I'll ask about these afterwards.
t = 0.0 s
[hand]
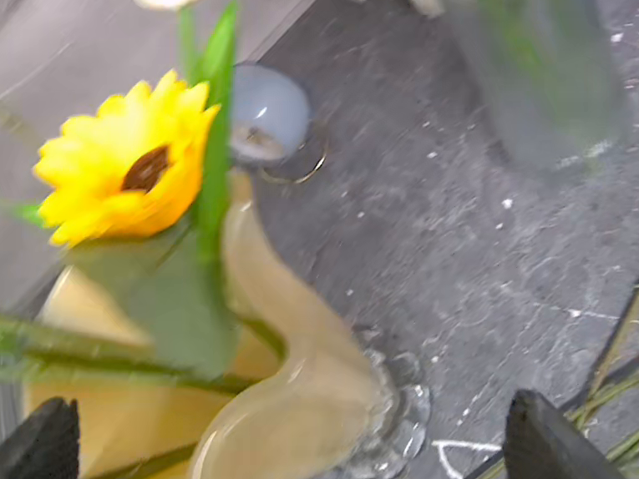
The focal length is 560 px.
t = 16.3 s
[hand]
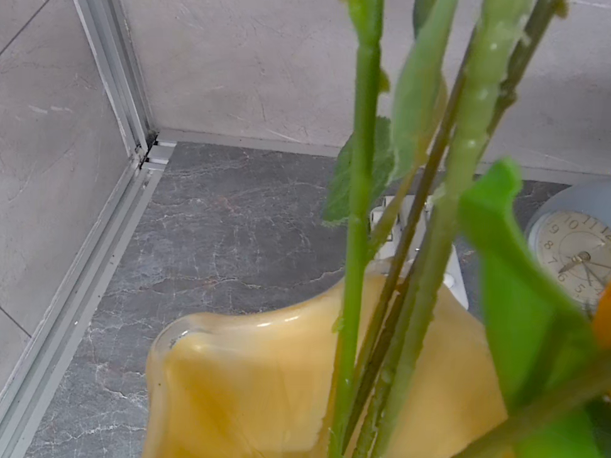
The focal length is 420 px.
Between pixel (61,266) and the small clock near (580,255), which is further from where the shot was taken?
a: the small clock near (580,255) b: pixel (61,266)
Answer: b
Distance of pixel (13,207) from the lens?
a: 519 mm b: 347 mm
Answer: b
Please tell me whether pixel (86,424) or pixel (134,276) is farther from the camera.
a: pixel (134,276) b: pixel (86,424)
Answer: a
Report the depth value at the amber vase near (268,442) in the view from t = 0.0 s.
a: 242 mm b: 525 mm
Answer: a
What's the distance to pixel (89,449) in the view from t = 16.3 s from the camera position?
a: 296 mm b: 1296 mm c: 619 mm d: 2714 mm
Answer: a
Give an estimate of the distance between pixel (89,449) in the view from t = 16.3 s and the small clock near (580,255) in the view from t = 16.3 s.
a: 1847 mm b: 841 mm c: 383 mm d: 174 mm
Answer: c
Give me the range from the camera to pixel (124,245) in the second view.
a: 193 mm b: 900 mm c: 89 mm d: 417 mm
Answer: d
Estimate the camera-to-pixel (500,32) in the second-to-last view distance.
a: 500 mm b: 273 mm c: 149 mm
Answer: b
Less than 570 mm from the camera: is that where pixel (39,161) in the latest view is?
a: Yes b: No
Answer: a
